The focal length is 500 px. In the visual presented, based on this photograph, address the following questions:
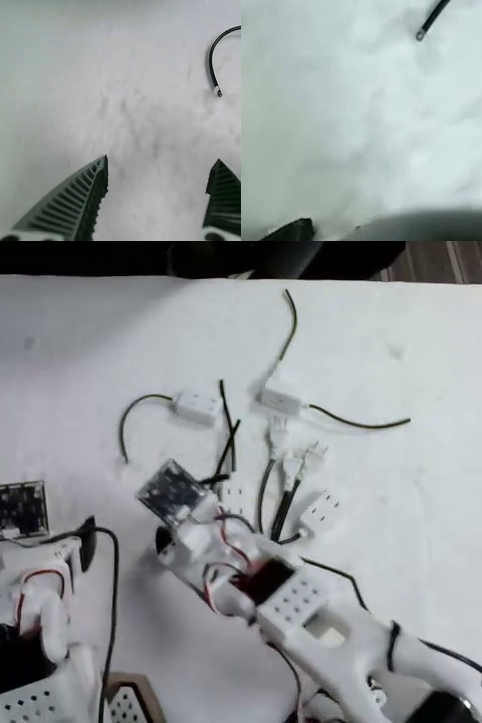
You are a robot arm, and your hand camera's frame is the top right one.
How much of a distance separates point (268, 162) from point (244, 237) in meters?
0.03

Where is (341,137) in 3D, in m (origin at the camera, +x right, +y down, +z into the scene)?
(-0.008, 0.007, 0.201)

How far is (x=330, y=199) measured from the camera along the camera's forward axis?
0.616 ft

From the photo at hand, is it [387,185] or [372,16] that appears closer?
[387,185]

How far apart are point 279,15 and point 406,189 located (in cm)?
9.7

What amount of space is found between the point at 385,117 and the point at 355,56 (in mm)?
32

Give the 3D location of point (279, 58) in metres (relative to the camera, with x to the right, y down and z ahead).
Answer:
(-0.035, -0.026, 0.215)

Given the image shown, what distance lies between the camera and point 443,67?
0.729 feet

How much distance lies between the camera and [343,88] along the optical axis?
212mm

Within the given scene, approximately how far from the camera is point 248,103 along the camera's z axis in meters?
0.20

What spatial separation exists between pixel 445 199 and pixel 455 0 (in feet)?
0.33

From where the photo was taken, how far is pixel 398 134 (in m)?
0.20

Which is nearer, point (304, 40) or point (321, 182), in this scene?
point (321, 182)

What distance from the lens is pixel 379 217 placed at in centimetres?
18.7

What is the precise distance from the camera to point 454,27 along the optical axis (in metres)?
0.23

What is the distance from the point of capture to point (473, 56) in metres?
0.23

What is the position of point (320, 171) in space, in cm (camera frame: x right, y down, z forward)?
(-1.6, 2.0, 19.3)

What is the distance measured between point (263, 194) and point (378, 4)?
0.10m

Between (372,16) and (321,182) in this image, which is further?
(372,16)

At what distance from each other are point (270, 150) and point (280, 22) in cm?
6.2

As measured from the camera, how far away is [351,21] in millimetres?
230
